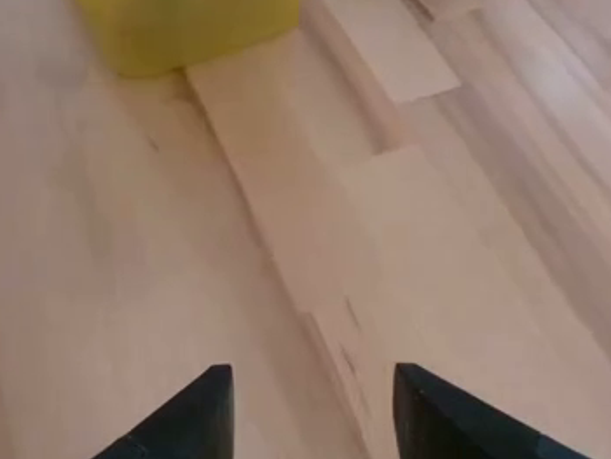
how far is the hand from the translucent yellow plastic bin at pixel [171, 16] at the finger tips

239 mm.

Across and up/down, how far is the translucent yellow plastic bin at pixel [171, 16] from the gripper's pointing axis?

Left: 59 mm; up: 84 mm.

